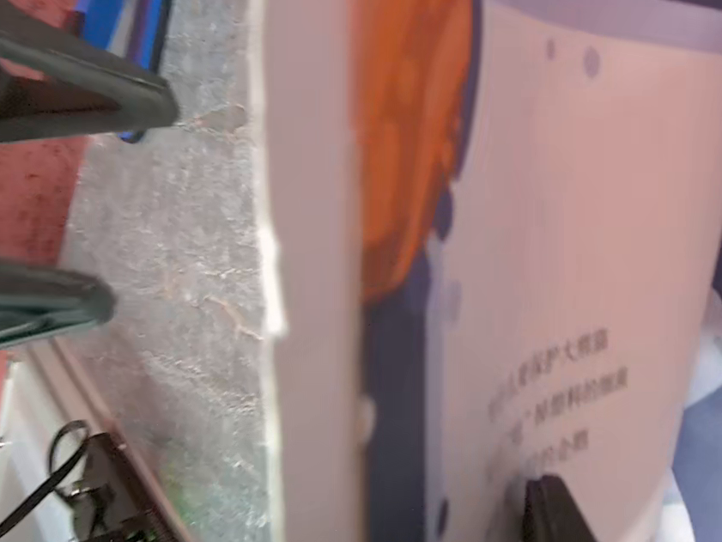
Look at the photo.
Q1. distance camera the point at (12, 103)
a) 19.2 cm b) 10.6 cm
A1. a) 19.2 cm

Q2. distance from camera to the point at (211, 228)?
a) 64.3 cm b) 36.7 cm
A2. b) 36.7 cm

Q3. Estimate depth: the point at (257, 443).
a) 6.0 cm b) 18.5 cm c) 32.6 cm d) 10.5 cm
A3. c) 32.6 cm

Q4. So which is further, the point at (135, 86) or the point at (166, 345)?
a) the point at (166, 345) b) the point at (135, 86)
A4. a) the point at (166, 345)

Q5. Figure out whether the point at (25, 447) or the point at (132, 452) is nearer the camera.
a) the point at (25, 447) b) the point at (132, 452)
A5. b) the point at (132, 452)

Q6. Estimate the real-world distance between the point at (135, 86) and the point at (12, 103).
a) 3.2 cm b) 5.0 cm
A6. b) 5.0 cm

